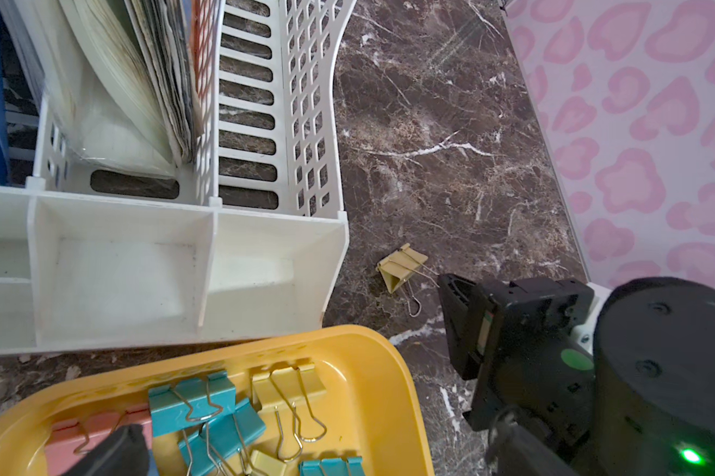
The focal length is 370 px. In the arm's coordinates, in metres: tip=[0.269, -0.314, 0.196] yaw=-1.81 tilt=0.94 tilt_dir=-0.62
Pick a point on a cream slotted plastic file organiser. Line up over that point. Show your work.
Cream slotted plastic file organiser: pixel (125, 273)
Where the gripper would land: (200, 414)
Gap right in the picture ~ -0.055 m
Gap up in the picture ~ 0.076 m
Picture right, in the arm's axes = (cos(yaw), sin(yaw)) = (cos(-1.81), sin(-1.81)) = (-0.237, -0.972)
Picture up, in the arm's axes = (-sin(yaw), cos(yaw)) = (0.972, -0.237)
Move = gap right * picture right + gap up * picture up = -0.055 * (-0.237, -0.972) + 0.076 * (0.972, -0.237) = (0.087, 0.035) m
Target = tip + move = (0.269, -0.314) + (0.087, 0.035) = (0.356, -0.279) m
Length of the move = sqrt(0.087**2 + 0.035**2) = 0.094 m
Lined up to begin with (within 0.02 m)? 0.094 >= 0.02, so no
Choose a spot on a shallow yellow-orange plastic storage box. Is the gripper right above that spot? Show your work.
Shallow yellow-orange plastic storage box: pixel (408, 398)
Where the gripper would land: (200, 414)
Gap right in the picture ~ 0.129 m
Gap up in the picture ~ 0.008 m
Picture right, in the arm's axes = (cos(yaw), sin(yaw)) = (cos(-1.81), sin(-1.81)) = (-0.237, -0.972)
Picture up, in the arm's axes = (-sin(yaw), cos(yaw)) = (0.972, -0.237)
Move = gap right * picture right + gap up * picture up = 0.129 * (-0.237, -0.972) + 0.008 * (0.972, -0.237) = (-0.023, -0.127) m
Target = tip + move = (0.269, -0.314) + (-0.023, -0.127) = (0.246, -0.441) m
Length of the move = sqrt((-0.023)**2 + (-0.127)**2) = 0.129 m
Lined up (within 0.02 m)? 0.129 >= 0.02, so no
